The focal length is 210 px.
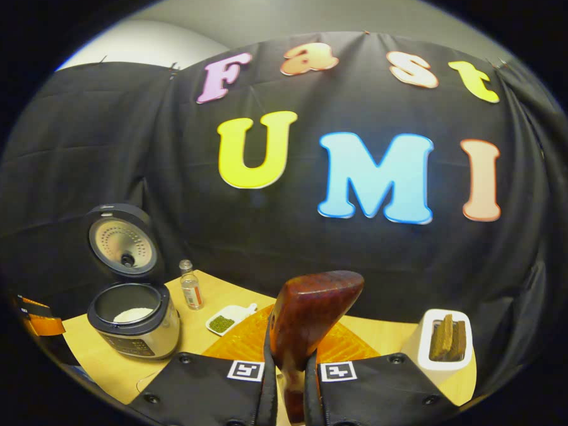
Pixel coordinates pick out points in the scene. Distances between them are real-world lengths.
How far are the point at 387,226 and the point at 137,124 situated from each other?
4.747 ft

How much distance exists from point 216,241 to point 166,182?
47.7 cm

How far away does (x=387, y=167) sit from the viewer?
59.4 cm

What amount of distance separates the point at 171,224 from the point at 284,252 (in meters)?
0.67

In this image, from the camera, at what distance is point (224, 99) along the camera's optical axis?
2.640ft

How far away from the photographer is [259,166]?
30.59 inches

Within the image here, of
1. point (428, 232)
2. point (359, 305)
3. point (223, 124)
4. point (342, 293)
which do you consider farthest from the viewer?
point (223, 124)

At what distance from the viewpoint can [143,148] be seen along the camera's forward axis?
0.96 metres

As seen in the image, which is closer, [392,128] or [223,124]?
[392,128]

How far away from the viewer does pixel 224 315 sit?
0.55 m

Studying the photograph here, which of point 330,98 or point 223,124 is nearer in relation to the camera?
point 330,98

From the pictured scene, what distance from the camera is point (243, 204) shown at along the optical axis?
823 mm

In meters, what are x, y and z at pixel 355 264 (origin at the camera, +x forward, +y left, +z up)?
(0.689, -0.261, -0.215)

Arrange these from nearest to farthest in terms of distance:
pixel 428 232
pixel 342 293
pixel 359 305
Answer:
pixel 342 293
pixel 428 232
pixel 359 305

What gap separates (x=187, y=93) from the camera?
883 mm

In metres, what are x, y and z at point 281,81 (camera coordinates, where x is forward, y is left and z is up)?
(0.693, 0.015, 0.642)

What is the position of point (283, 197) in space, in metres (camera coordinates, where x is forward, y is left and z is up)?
(0.757, 0.004, 0.065)

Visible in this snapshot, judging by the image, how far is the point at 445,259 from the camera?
1.792ft

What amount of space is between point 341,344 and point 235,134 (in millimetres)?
883

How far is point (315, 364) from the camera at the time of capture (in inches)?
2.63

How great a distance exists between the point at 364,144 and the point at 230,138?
0.55m

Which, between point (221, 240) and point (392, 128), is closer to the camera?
point (392, 128)

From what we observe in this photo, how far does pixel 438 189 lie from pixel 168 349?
967mm
